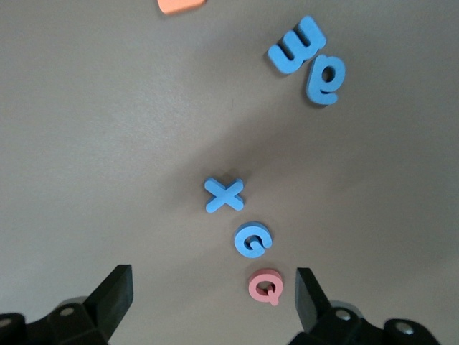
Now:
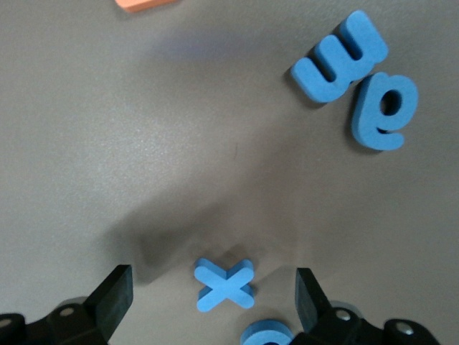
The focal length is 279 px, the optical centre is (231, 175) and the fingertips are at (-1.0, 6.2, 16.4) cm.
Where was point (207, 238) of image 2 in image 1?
[213, 164]
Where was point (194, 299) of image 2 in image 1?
[204, 204]
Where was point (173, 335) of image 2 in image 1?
[190, 231]
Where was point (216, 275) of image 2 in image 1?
[218, 187]
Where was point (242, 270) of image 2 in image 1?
[235, 183]
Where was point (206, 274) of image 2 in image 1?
[212, 186]
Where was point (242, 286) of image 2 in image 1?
[235, 194]
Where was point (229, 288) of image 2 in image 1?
[226, 196]
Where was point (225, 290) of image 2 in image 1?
[224, 197]
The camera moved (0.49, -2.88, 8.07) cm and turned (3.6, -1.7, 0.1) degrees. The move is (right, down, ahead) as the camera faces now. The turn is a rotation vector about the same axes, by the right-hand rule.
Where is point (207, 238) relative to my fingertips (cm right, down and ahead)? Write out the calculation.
Match in image 1: (213, 164)
Lens distortion: small
With the camera's turn undone = (213, 164) rotated by (-3.6, 1.7, -0.1) degrees = (221, 182)
Parallax in y = 182 − 238 = -56 px
Pixels from centre = 182 − 175 = 7 px
Depth = (focal length × move down − pixels from centre × move ahead) ÷ parallax = (279 × (-2.88) − 7 × 8.07) ÷ (-56) = (-803.52 − 56.49) ÷ (-56) = -860.01 ÷ (-56) = 15.4 cm
Right of the camera = (x − centre x) × depth ÷ focal length = (207 − 231) × 15.4 ÷ 279 = -1.3 cm
Down from the camera = (y − centre y) × depth ÷ focal length = (238 − 175) × 15.4 ÷ 279 = 3.5 cm
Offset = (right, down, depth) − fingertips = (-1.3, 3.5, 15.4) − (-1.0, 6.2, 16.4) = (-0.3, -2.7, -1.0) cm
Between the fingers? no
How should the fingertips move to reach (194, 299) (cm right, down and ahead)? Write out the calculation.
Match in image 1: (204, 204)
Lens distortion: small
With the camera's turn undone = (204, 204) rotated by (-3.6, 1.7, -0.1) degrees = (212, 222)
Parallax in y = 222 − 299 = -77 px
Pixels from centre = 222 − 175 = 47 px
Depth = (focal length × move down − pixels from centre × move ahead) ÷ parallax = (279 × (-2.88) − 47 × 8.07) ÷ (-77) = (-803.52 − 379.29) ÷ (-77) = -1182.81 ÷ (-77) = 15.4 cm
Right of the camera = (x − centre x) × depth ÷ focal length = (194 − 231) × 15.4 ÷ 279 = -2.0 cm
Down from the camera = (y − centre y) × depth ÷ focal length = (299 − 175) × 15.4 ÷ 279 = 6.8 cm
Offset = (right, down, depth) − fingertips = (-2.0, 6.8, 15.4) − (-1.0, 6.2, 16.4) = (-1.0, 0.6, -1.0) cm
Between the fingers? yes
